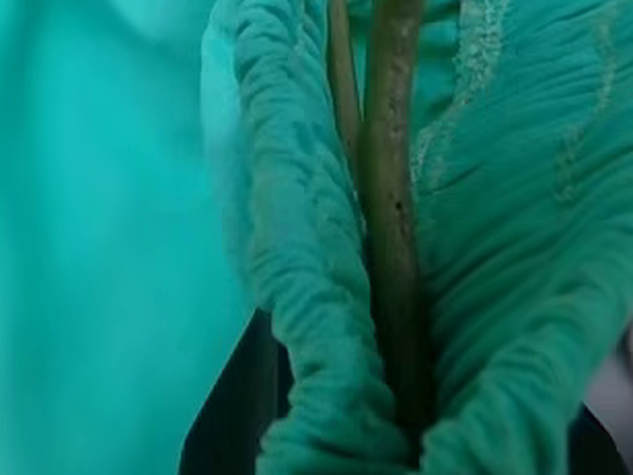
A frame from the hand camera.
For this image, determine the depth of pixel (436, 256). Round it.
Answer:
0.08 metres
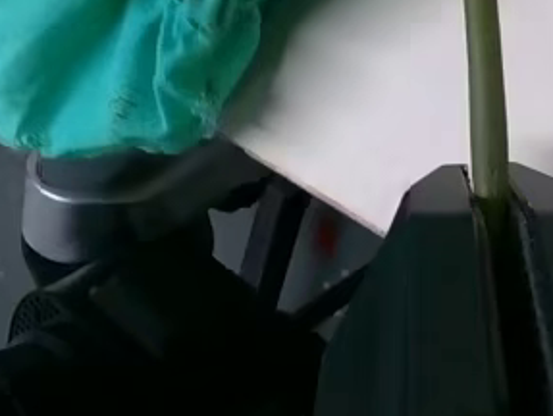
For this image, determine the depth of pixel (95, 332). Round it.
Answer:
0.31 metres
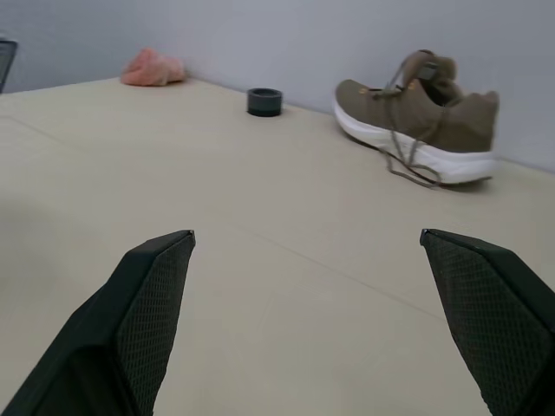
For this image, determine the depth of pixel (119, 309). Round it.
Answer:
0.06 metres
